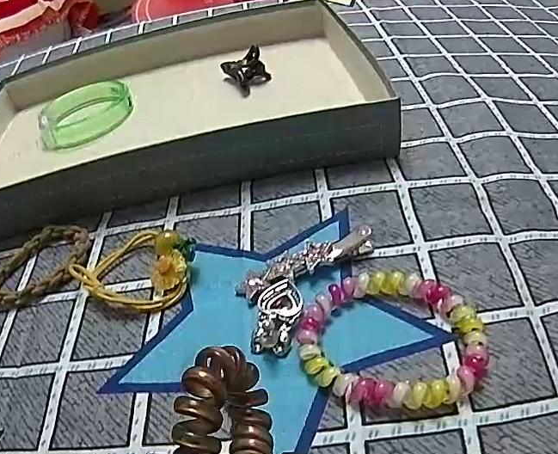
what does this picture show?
It shows a handful of hair accessories and bracelets on a checked cloth with a blue star, with a shallow open box behind them.
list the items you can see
A green bangle, a small dark clip-like item, an open box, a braided band, a yellow band with a flower, a silver hair clip, a beaded bracelet, a brown coil and a blue star on a checked cloth.
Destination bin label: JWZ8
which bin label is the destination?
Bin JWZ8
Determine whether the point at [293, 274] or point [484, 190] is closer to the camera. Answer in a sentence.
That would be the point at [293, 274].
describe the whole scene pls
Several hair and wrist accessories are spread over a grey and white checked cloth, some of them on or around a blue star with a darker blue border. Behind them is an open shallow box holding a clear green ring and a small dark piece. Some red material shows at the top left.
